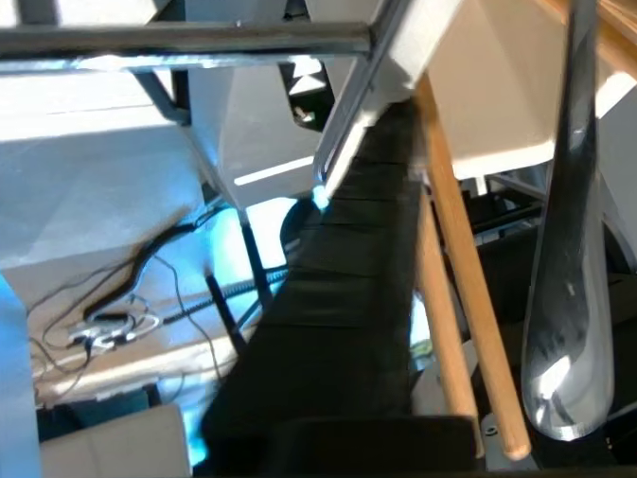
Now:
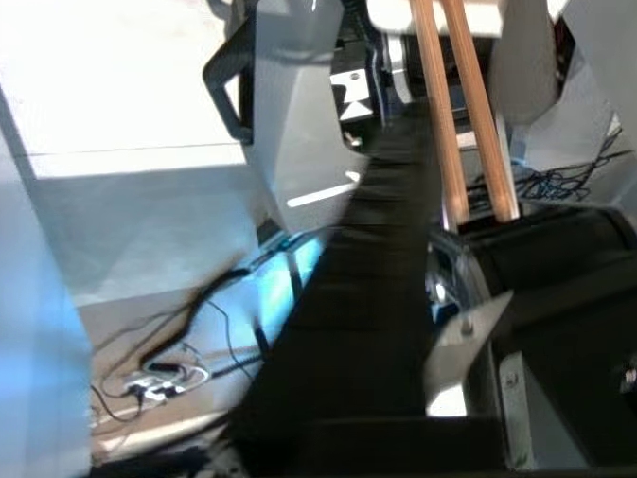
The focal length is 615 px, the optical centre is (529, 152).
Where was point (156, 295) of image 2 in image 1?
[95, 253]
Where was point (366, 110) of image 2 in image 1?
[318, 83]
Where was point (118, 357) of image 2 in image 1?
[60, 311]
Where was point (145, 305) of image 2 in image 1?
[83, 262]
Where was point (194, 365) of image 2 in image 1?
[143, 313]
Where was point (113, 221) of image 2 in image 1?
[37, 186]
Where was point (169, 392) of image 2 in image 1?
[119, 340]
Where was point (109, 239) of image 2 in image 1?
[35, 203]
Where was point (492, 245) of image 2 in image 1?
hidden
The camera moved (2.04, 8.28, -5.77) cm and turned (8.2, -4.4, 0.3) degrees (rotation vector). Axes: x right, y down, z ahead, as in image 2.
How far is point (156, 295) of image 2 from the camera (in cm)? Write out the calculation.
Same point in image 1: (95, 253)
Lens distortion: small
With the camera's turn undone = (95, 253) rotated by (-8.2, 4.4, -0.3) degrees = (150, 341)
Parallax in y = 341 − 295 = 46 px
Pixels from centre = 341 − 152 = 189 px
Depth = (focal length × move down − pixels from centre × move ahead) ÷ parallax = (615 × 8.28 − 189 × (-5.77)) ÷ 46 = (5092.2 − (-1090.53)) ÷ 46 = 6182.73 ÷ 46 = 134.4 cm
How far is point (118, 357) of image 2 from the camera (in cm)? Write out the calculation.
Same point in image 1: (60, 311)
Lens distortion: too large to triangulate
Estimated depth ≈ 148.5 cm
